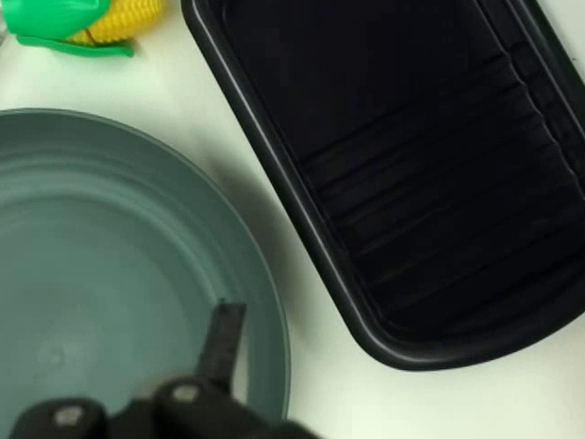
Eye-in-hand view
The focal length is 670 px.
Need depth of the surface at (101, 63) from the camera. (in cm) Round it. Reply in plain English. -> Estimated at 35 centimetres.
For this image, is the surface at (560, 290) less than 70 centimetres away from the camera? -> yes
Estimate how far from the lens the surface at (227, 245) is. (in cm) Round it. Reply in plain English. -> Approximately 33 centimetres.
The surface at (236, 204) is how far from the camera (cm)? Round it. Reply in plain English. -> Roughly 35 centimetres.
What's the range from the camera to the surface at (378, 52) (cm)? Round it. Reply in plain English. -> The surface at (378, 52) sits about 34 centimetres away.
